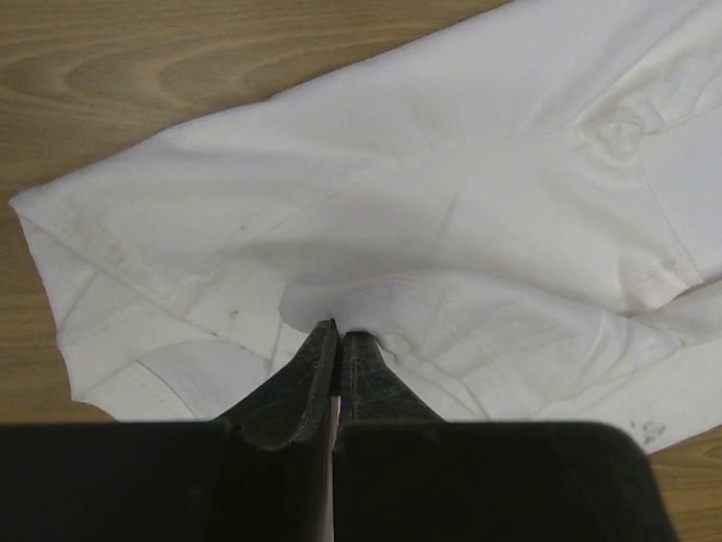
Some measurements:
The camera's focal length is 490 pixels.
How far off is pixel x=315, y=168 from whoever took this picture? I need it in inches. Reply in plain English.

Pixel x=315, y=168 appears at a camera distance of 8in.

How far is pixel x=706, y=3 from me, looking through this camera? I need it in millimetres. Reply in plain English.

Looking through the camera, pixel x=706, y=3 is about 218mm away.

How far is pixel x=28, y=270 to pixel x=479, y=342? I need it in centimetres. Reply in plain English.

Measured point to point, pixel x=28, y=270 and pixel x=479, y=342 are 21cm apart.

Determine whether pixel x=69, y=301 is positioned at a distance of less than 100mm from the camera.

no

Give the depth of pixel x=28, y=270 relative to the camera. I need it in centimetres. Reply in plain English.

The estimated depth of pixel x=28, y=270 from the camera is 21cm.

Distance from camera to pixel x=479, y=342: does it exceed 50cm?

no

